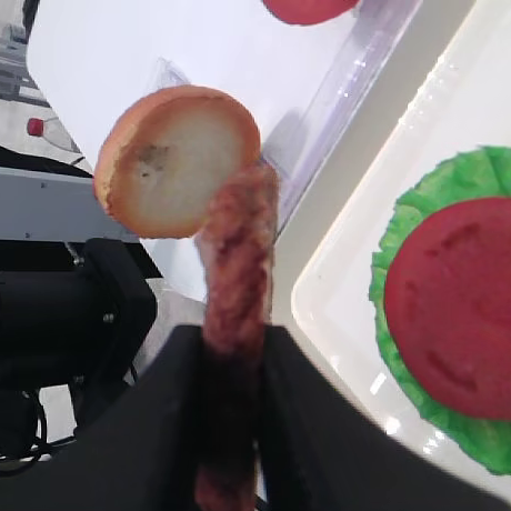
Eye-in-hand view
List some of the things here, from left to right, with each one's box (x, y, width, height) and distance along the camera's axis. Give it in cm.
- white tray: [28, 0, 392, 300], 31.7 cm
- bread bun: [94, 86, 166, 152], 29.0 cm

